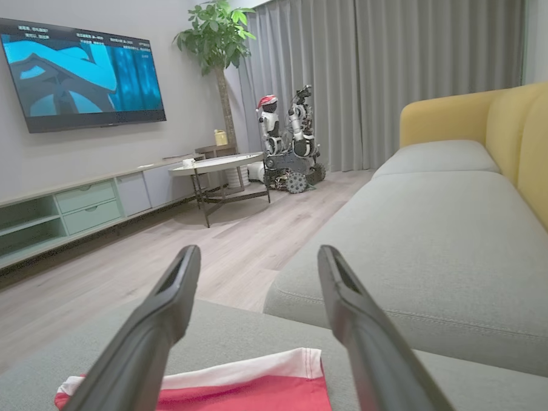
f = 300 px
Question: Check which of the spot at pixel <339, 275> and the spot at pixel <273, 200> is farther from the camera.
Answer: The spot at pixel <273, 200>

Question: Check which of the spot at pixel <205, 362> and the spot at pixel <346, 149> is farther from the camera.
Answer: The spot at pixel <346, 149>

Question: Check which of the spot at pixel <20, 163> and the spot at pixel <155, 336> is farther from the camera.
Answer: The spot at pixel <20, 163>

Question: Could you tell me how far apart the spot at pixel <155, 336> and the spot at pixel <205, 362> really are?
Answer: ~0.36 m

